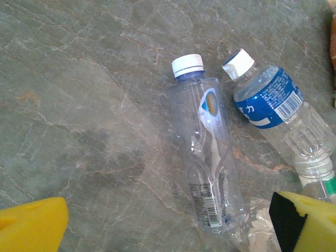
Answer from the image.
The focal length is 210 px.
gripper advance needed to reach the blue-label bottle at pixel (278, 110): 0.139 m.
